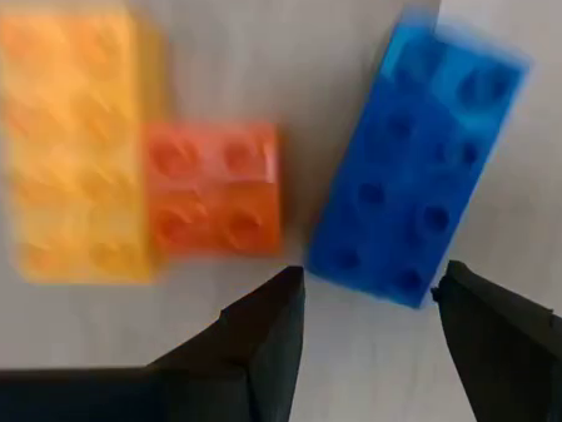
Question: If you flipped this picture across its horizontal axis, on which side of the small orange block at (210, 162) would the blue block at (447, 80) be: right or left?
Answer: right

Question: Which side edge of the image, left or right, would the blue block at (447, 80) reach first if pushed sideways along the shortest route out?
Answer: right

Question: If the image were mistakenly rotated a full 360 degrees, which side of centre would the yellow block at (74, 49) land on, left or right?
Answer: left

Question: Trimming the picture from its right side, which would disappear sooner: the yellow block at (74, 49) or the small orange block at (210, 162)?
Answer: the small orange block

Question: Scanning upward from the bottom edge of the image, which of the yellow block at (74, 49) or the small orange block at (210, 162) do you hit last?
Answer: the yellow block

